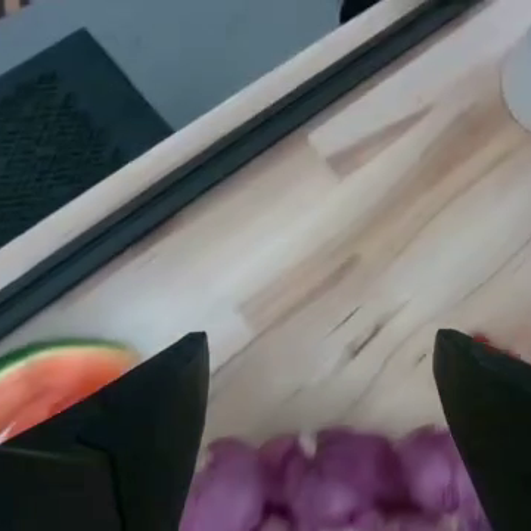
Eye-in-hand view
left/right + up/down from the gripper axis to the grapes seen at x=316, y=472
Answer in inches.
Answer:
Right: 0.4 inches, then down: 4.8 inches
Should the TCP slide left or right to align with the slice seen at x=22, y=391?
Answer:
Left
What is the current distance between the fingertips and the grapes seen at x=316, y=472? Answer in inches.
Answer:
6.0 inches
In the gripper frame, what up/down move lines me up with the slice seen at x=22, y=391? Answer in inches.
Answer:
Down: 3.5 inches
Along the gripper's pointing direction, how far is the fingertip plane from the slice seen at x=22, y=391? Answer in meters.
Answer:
0.116 meters
